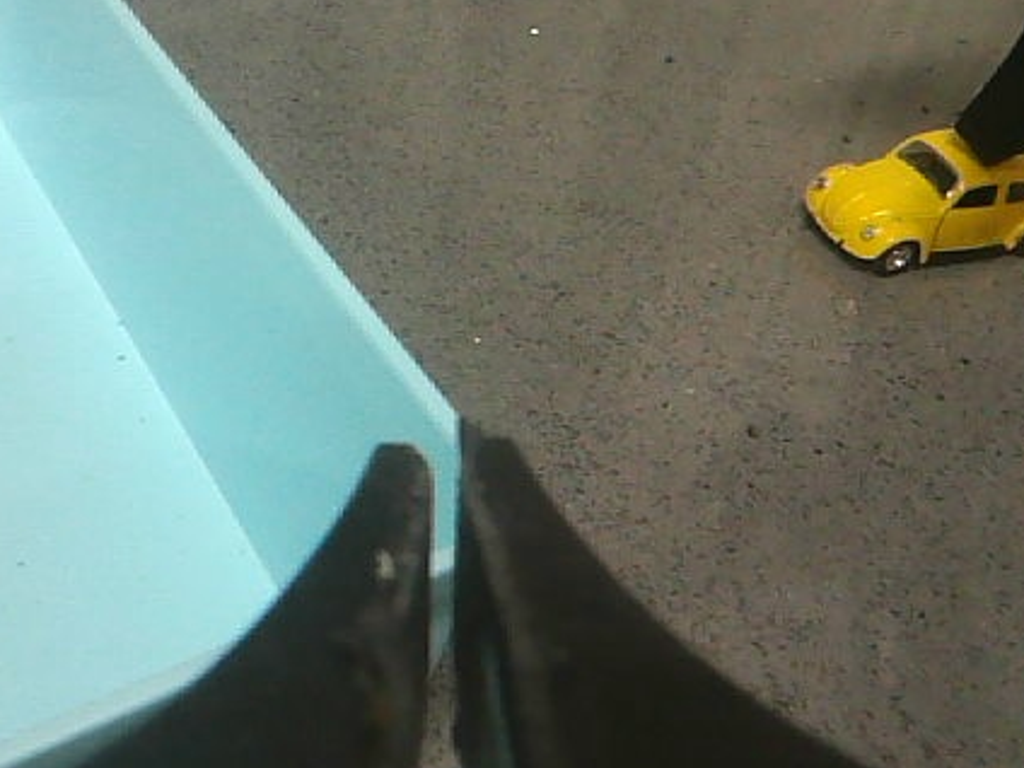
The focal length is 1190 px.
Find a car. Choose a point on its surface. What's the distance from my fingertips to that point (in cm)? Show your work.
Where the fingertips would meet: pixel (439, 584), depth ≈ 11.6 cm
Car: pixel (928, 199), depth ≈ 44.8 cm
Ahead = object depth - fingertip depth = 44.8 - 11.6 = 33.2 cm
Right of the fingertips ≈ 18.2 cm
Down from the fingertips ≈ -5.1 cm
Distance = √(ahead² + right² + down²) = √(33.2² + 18.2² + (-5.1)²) = 38.2 cm
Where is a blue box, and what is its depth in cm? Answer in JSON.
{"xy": [32, 392], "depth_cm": 33.3}
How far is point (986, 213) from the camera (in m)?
0.45
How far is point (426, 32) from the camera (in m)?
0.55
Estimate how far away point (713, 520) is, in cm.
34.6
